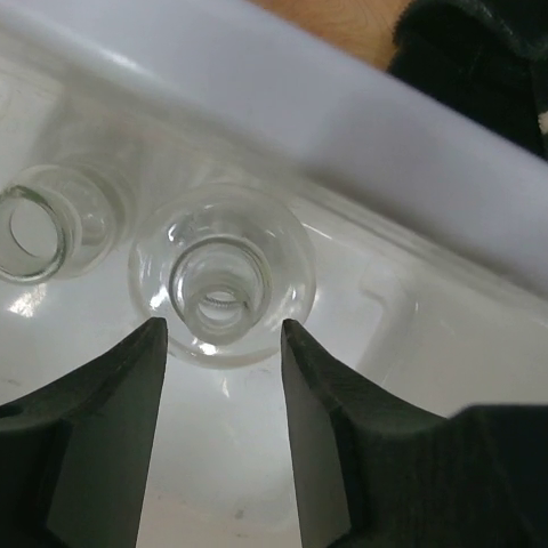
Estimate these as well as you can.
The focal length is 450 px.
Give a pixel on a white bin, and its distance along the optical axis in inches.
[428, 171], 2 inches

